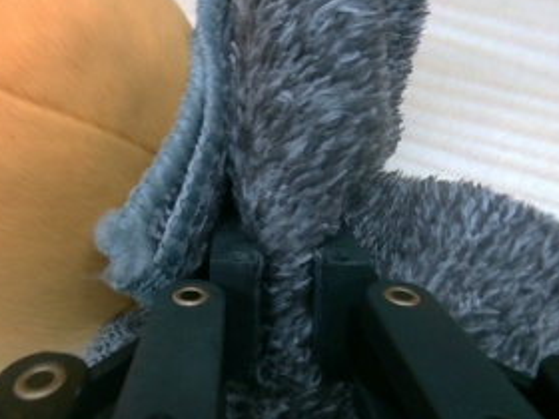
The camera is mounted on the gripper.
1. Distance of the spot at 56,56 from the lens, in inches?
3.2
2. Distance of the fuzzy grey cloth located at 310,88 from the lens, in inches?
3.1
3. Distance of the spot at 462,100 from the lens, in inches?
6.6
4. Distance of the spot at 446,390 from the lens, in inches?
2.1
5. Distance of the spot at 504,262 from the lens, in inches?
4.6
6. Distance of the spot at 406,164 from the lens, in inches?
6.1
